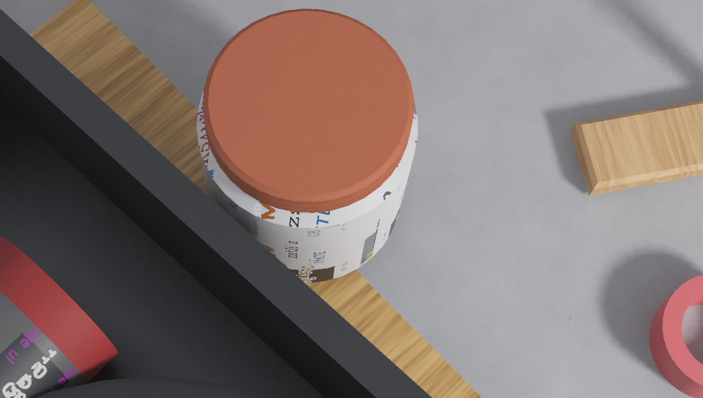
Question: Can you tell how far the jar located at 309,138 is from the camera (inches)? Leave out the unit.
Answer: 16.7

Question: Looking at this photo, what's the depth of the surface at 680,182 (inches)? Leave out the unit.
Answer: 20.8

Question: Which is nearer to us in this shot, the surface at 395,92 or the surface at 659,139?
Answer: surface at 395,92

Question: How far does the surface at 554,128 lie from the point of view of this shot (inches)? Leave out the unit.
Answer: 21.0

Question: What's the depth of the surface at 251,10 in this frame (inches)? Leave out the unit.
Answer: 21.5

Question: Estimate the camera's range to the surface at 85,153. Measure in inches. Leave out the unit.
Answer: 18.6

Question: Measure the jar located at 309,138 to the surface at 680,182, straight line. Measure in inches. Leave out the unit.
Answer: 7.3

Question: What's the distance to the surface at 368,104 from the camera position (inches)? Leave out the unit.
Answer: 16.9

